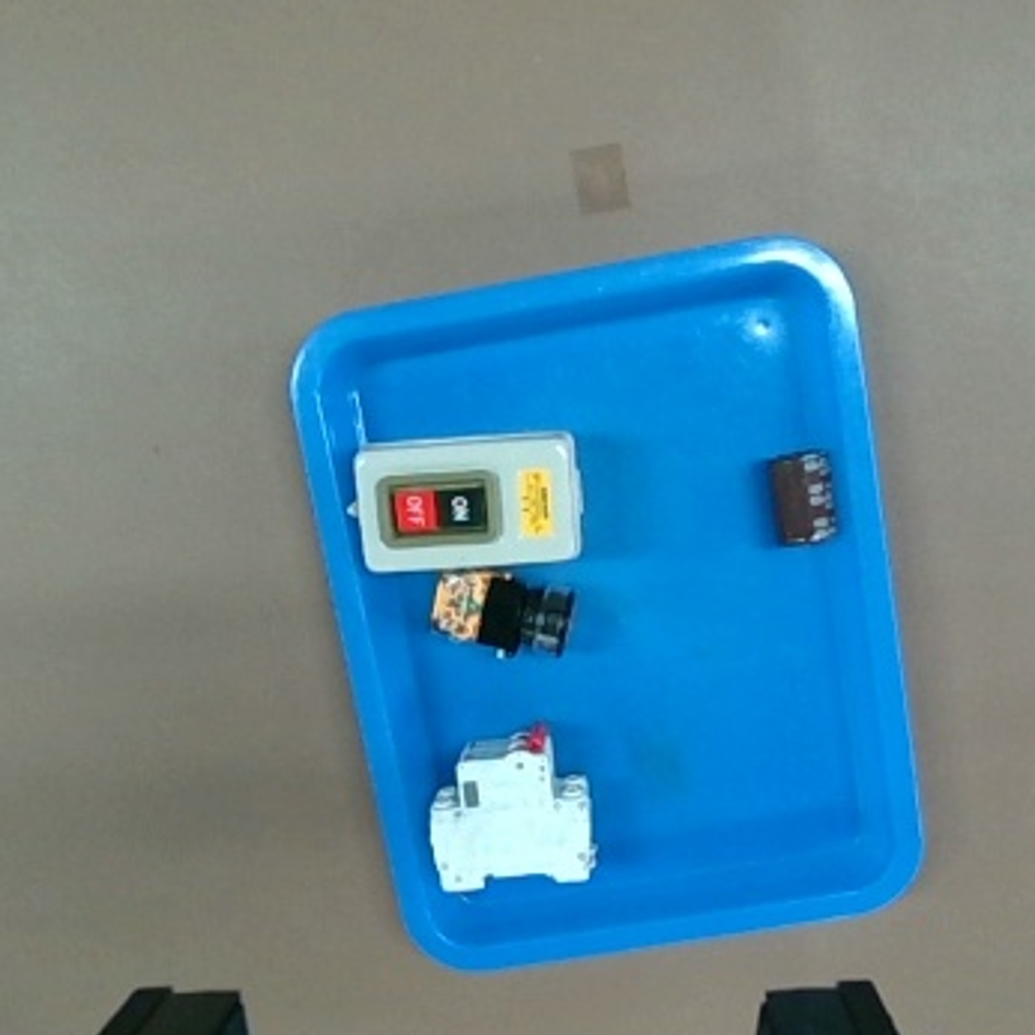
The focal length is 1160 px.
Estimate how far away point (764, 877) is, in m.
0.598
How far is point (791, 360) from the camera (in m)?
0.557
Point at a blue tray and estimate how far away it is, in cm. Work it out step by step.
Position in the image: (725, 695)
Opposite edges: (560, 277), (671, 941)
Size in pixels = sqrt((671 - 560)**2 + (941 - 277)**2) = 673 px
Actual size ~ 32.9 cm
Distance from the camera = focal length * actual size / size in pixels = 1160 * 32.9 / 673 = 56.7 cm
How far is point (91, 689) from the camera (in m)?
0.601
